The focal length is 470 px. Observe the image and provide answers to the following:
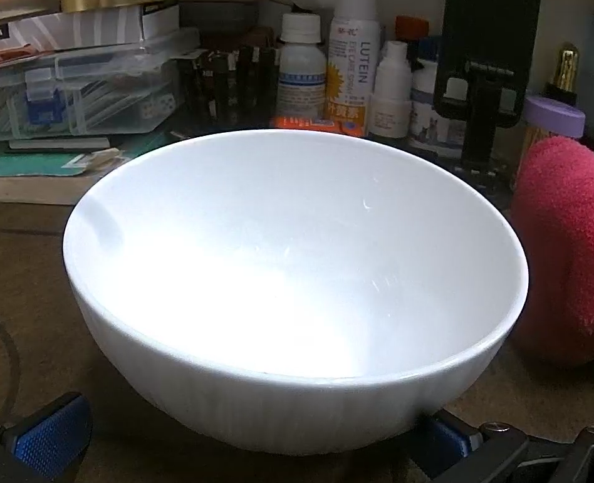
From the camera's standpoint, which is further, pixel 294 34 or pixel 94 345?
pixel 294 34

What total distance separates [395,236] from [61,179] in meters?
0.198

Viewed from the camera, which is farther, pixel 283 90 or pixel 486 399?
pixel 283 90

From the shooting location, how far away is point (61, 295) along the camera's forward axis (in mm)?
192

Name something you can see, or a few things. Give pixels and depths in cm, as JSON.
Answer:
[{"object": "white ribbed bowl", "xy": [296, 279], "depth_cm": 17.5}]

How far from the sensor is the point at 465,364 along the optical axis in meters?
0.090

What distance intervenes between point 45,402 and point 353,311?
0.382ft

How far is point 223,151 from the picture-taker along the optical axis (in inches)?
6.78

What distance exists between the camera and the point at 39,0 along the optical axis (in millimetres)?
259

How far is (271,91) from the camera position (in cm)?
34.1

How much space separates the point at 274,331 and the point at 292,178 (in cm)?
5.9

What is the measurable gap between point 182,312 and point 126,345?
2.69 inches

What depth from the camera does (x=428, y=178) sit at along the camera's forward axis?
0.535 feet

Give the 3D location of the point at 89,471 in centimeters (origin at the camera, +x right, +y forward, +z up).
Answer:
(-6.3, 12.2, -7.1)

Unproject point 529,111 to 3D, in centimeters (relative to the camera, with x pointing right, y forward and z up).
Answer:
(16.3, 29.0, 9.3)

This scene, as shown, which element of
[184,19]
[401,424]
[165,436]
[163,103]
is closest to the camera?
[401,424]

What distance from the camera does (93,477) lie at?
0.120 metres

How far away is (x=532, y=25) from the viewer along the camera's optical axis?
10.33 inches
